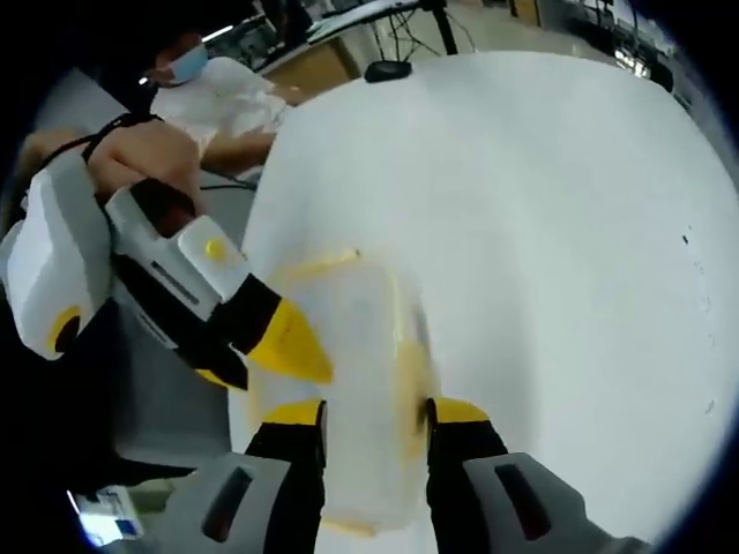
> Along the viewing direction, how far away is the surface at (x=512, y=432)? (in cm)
13.7 centimetres
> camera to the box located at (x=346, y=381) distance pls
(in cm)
20.1 centimetres
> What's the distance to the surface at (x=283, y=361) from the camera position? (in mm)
92 millimetres
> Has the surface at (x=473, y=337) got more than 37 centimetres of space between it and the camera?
No
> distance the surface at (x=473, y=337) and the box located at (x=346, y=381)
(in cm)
11.3 centimetres
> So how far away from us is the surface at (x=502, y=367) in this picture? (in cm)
15.7 centimetres
